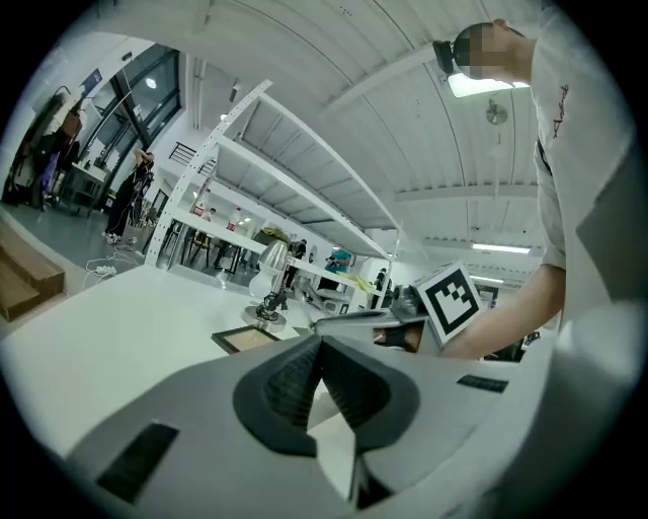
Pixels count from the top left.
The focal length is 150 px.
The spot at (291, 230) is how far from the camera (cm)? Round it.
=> It's 452 cm away.
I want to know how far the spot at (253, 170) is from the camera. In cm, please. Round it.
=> The depth is 80 cm.
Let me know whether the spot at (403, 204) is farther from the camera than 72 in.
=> Yes.
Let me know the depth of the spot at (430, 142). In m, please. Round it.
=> Its depth is about 1.36 m.
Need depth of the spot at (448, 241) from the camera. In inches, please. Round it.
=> Close to 130 in.
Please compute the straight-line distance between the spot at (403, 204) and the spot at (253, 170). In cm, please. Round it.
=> I get 263 cm.
